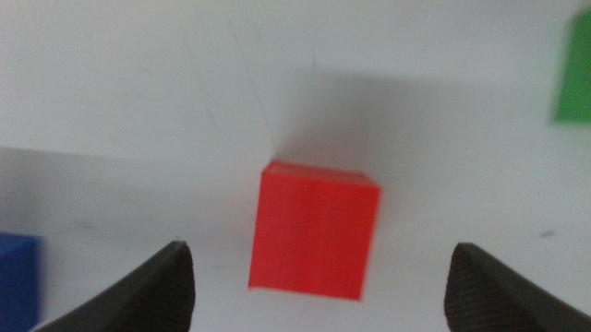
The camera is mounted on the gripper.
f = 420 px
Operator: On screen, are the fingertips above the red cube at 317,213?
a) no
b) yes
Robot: a
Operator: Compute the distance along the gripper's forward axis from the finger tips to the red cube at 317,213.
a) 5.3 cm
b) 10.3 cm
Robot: a
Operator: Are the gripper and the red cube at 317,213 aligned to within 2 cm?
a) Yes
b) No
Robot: a
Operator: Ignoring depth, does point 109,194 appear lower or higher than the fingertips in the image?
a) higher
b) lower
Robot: a
